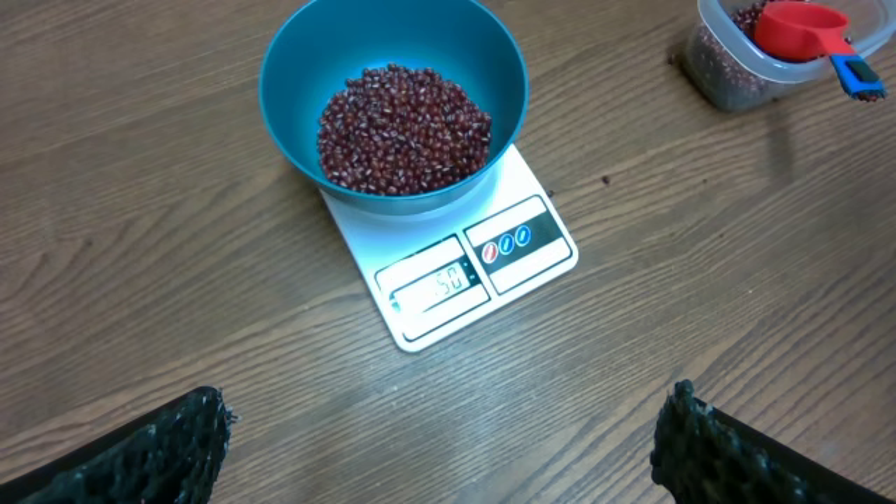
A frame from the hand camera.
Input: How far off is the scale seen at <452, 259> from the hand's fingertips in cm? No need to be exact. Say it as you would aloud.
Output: twenty-four centimetres
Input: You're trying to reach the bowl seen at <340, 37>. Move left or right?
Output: left
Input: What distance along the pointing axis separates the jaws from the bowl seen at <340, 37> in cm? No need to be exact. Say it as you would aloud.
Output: twenty-nine centimetres
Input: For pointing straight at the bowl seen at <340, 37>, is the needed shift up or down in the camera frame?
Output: up
